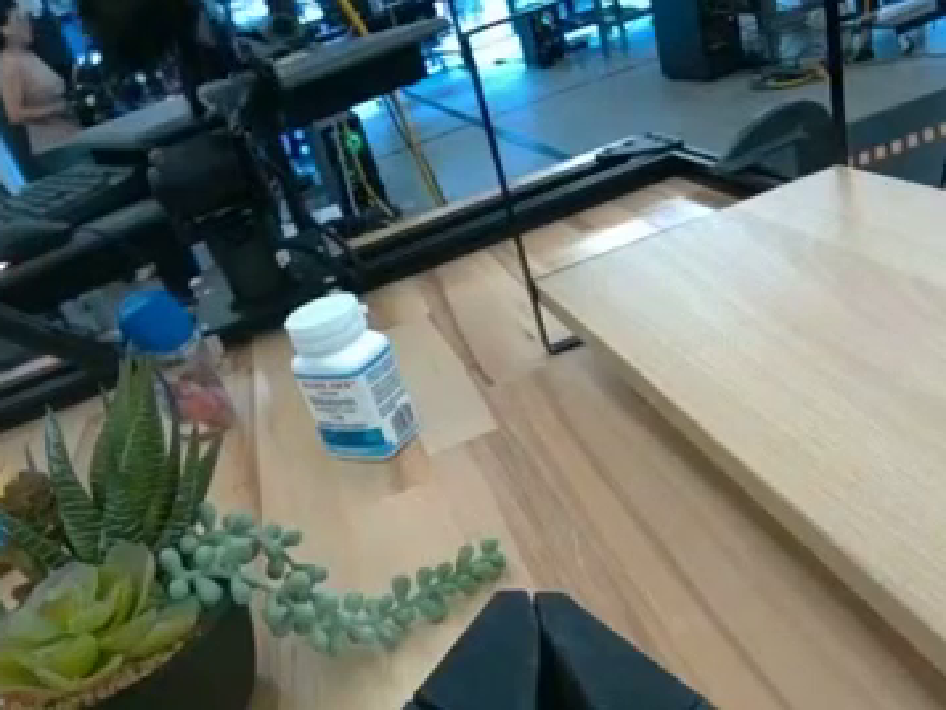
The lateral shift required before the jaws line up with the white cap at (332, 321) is 7.6 centimeters left.
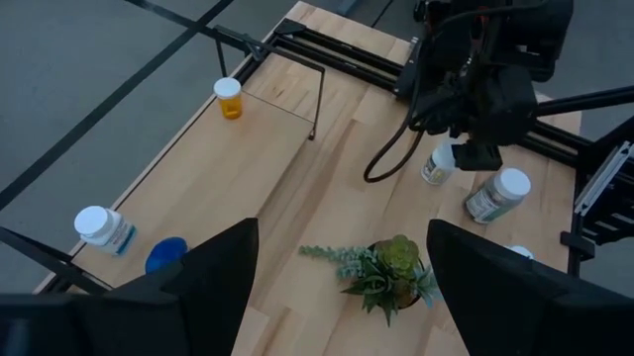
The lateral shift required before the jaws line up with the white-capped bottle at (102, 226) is 28.7 centimeters left.
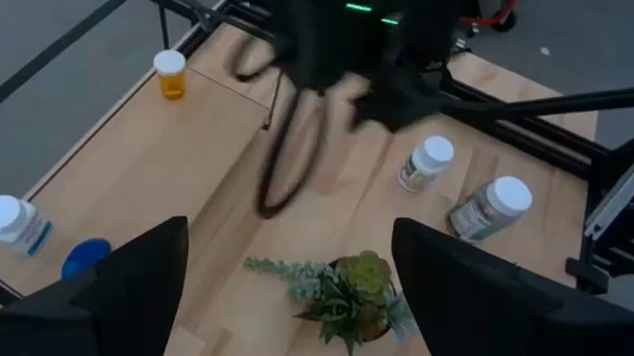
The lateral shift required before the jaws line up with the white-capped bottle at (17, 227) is 27.6 centimeters left.
